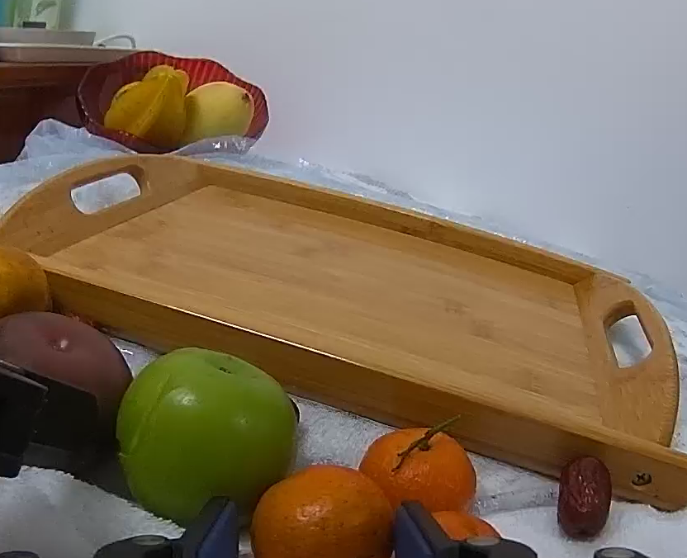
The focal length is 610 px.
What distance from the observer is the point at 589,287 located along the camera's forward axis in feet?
1.37

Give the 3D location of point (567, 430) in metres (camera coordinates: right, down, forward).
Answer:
(0.085, 0.055, 0.216)

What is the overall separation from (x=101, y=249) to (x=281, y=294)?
0.11 m

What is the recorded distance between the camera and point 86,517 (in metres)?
0.16

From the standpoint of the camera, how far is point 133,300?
0.25 metres

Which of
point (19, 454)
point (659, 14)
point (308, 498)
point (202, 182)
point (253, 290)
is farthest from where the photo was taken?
point (659, 14)

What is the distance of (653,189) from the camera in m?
0.74

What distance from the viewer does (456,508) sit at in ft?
0.61

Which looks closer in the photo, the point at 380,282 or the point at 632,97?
the point at 380,282

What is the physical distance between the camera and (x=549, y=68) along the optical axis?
2.439 feet

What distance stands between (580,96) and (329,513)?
2.421 ft

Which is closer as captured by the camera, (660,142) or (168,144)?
(168,144)

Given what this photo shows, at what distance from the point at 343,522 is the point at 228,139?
0.50 metres

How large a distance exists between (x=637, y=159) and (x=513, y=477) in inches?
25.79

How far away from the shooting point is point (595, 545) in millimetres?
193

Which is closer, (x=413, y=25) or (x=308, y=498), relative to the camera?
(x=308, y=498)

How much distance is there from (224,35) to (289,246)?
582mm

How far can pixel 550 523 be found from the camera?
20.6 centimetres

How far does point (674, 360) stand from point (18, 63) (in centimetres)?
67.5

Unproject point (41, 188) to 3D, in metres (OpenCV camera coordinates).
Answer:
(-0.176, -0.058, 0.330)

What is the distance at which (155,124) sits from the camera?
1.911 feet

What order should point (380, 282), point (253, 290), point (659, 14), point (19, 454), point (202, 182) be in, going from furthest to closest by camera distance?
point (659, 14) → point (202, 182) → point (380, 282) → point (253, 290) → point (19, 454)

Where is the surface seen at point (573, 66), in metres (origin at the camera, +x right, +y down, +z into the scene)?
(0.298, -0.284, 0.733)
